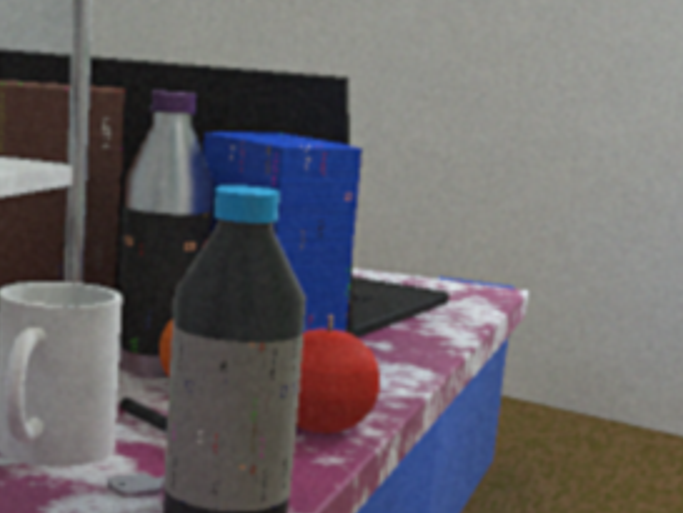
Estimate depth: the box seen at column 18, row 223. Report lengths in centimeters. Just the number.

95.9

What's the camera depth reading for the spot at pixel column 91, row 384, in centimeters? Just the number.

68.9

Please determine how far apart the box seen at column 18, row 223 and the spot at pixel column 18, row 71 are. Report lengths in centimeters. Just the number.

20.3

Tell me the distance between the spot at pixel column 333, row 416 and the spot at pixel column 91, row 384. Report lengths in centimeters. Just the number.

15.8

